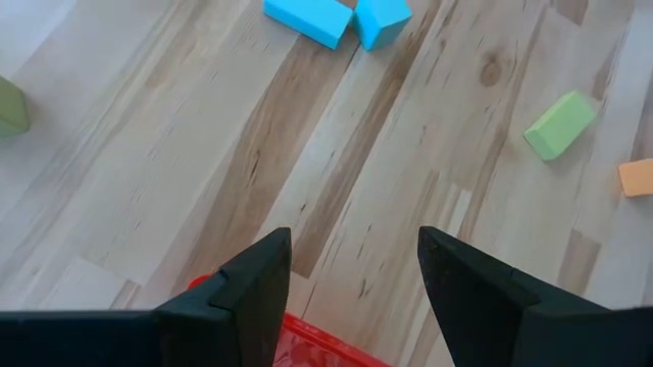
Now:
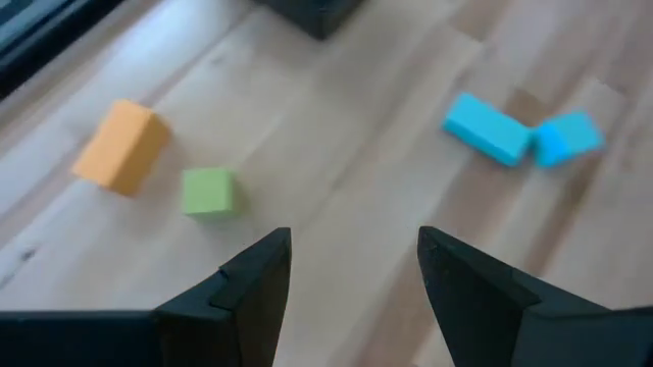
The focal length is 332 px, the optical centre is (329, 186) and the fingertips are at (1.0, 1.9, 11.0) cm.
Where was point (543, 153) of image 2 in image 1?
[363, 32]
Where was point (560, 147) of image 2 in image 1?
[376, 24]
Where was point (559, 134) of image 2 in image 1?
[373, 9]
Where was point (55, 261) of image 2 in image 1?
out of view
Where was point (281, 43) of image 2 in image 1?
out of view
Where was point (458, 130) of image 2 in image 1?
[279, 14]
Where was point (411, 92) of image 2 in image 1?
out of view
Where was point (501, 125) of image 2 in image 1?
[323, 6]
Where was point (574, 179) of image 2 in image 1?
[397, 59]
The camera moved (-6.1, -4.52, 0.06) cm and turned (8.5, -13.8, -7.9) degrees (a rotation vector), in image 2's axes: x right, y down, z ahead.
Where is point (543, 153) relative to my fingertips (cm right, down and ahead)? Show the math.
In image 1: (363, 32)
Lens distortion: small
With the camera's turn undone = (363, 32) rotated by (-8.5, 13.8, 7.9) degrees = (461, 93)
Disparity in x = 461 - 543 = -82 px
Pixels from centre = 461 - 329 = 132 px
Depth = (focal length * move right - pixels from centre * move ahead) / disparity = (332 * (-6.1) - 132 * 0.06) / (-82) = (-2025.2 - 7.92) / (-82) = -2033.12 / (-82) = 24.8 cm
Right of the camera ~ 16.2 cm
Down from the camera ~ -2.5 cm
From the fingertips = (right, down, depth) - fingertips = (16.2, -2.5, 24.8) - (1.0, 1.9, 11.0) = (15.2, -4.4, 13.8) cm
Would the fingertips close on that exact spot? no
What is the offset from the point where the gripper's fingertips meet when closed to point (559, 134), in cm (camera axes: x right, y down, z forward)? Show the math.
In image 1: (373, 9)
Lens distortion: small
With the camera's turn undone = (373, 9) rotated by (-8.5, 13.8, 7.9) degrees = (474, 71)
Disparity in x = 474 - 559 = -85 px
Pixels from centre = 474 - 329 = 145 px
Depth = (focal length * move right - pixels from centre * move ahead) / disparity = (332 * (-6.1) - 145 * 0.06) / (-85) = (-2025.2 - 8.7) / (-85) = -2033.9 / (-85) = 23.9 cm
Right of the camera ~ 16.8 cm
Down from the camera ~ -3.9 cm
From the fingertips = (right, down, depth) - fingertips = (16.8, -3.9, 23.9) - (1.0, 1.9, 11.0) = (15.8, -5.8, 12.9) cm
Would the fingertips close on that exact spot? no
